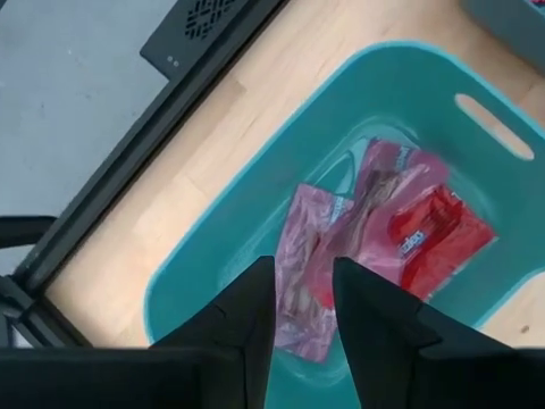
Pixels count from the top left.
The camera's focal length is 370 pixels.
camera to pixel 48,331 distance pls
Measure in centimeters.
26.1
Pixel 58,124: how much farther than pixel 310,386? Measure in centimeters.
94.9
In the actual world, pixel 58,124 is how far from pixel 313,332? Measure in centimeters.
123.8
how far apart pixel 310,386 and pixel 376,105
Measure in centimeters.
18.8
